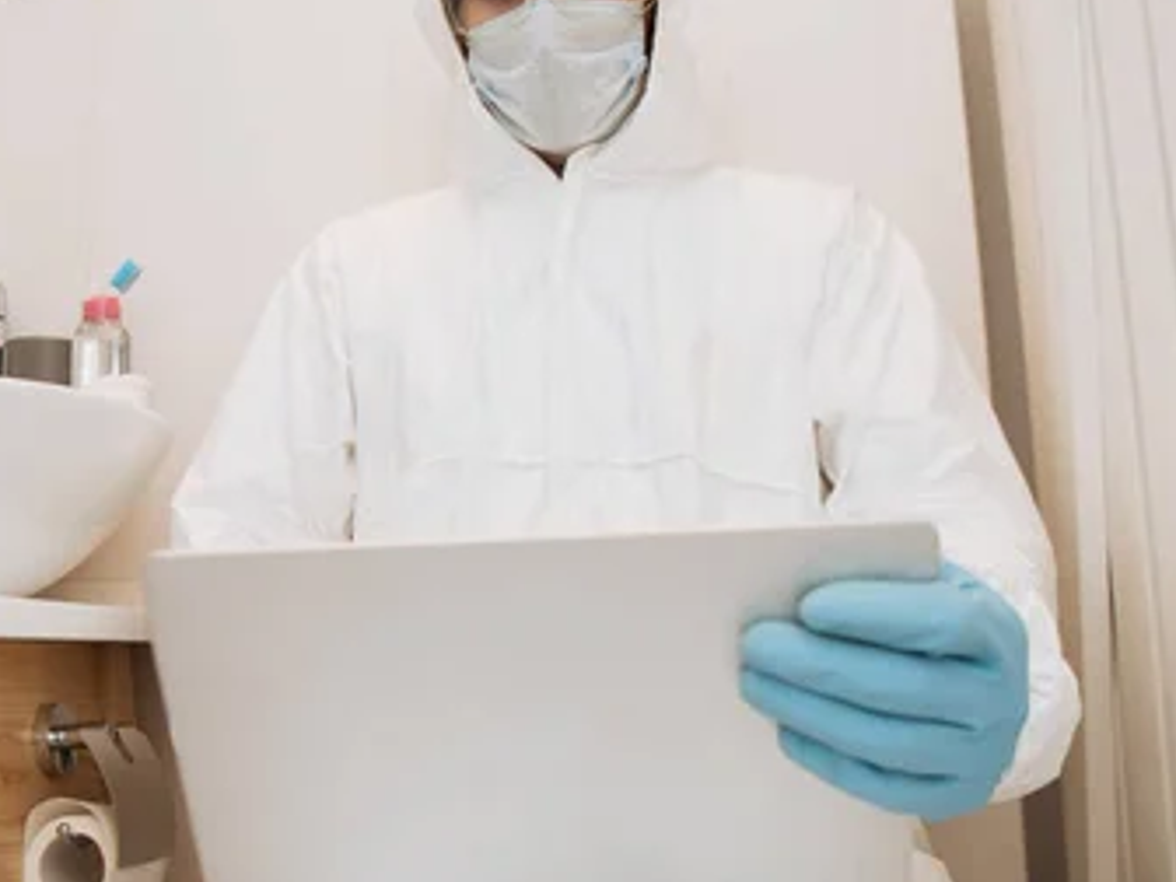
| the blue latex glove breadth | 10.1 cm |
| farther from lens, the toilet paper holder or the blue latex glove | The toilet paper holder |
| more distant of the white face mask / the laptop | The white face mask |
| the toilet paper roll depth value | 87.9 cm |
